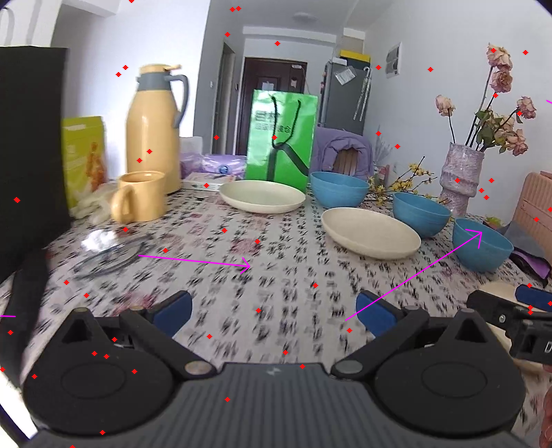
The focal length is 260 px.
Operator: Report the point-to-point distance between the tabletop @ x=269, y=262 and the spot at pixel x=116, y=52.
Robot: 3.51 m
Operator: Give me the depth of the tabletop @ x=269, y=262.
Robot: 0.36 m
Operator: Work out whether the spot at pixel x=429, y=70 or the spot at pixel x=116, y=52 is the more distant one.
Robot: the spot at pixel x=116, y=52
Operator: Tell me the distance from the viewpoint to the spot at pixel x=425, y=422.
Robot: 0.04 m
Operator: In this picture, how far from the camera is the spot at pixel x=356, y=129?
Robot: 2.96 m
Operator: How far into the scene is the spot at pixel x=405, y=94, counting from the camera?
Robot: 1.75 m
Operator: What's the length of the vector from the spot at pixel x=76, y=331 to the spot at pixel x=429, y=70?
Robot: 2.07 m
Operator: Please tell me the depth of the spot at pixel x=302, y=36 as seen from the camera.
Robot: 3.63 m
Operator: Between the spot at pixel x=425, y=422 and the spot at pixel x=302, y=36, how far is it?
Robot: 5.02 m
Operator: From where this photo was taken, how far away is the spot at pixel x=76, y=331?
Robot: 0.07 m
